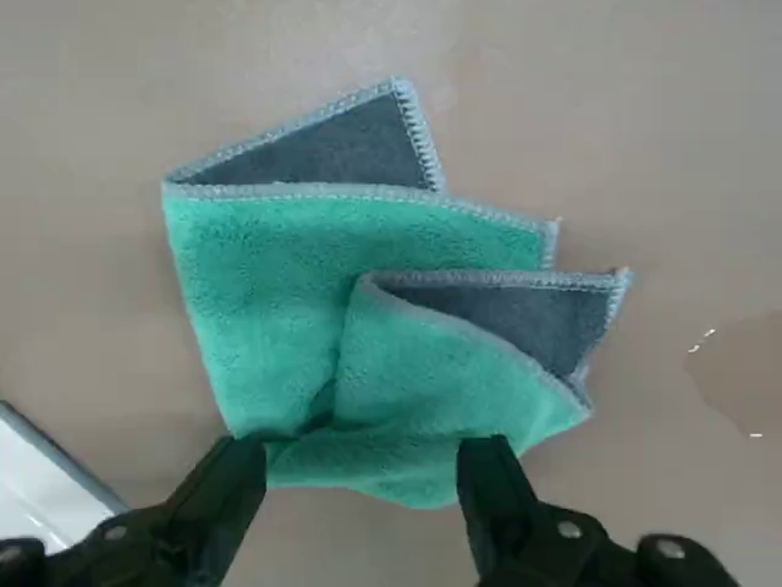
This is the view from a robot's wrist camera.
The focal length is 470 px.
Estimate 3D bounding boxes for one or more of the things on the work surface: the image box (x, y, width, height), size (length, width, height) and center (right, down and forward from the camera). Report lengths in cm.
1. green microfiber cloth: [164, 79, 465, 429]; [16.2, 13.3, 2.6]; [-0.6, 1.0, 16.9] cm

